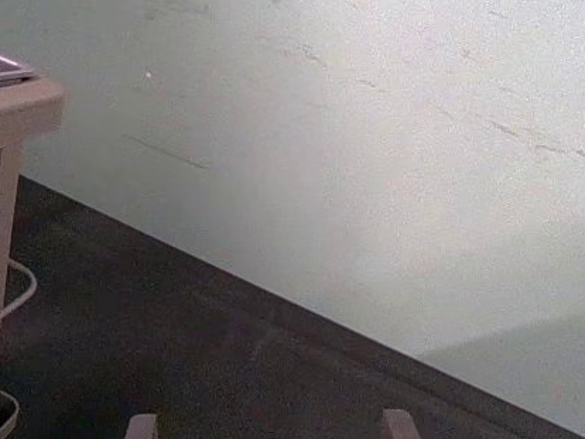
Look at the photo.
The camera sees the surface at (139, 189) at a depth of 0.760m.
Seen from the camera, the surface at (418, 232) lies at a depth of 0.697m.
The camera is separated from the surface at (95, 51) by 0.703m.
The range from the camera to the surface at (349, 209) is 0.706m.
